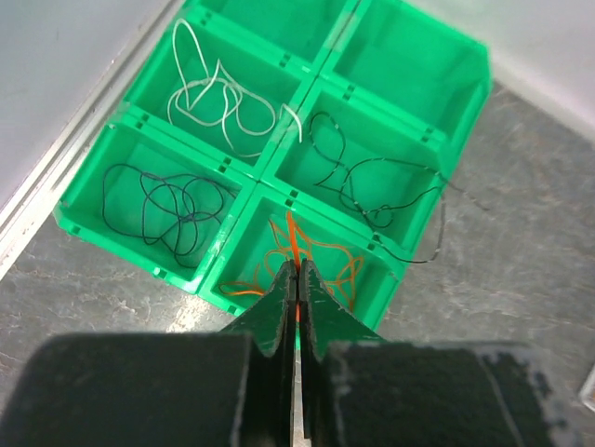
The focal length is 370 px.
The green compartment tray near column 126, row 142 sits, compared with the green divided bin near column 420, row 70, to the left in the photo.
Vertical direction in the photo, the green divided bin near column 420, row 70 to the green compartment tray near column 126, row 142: down.
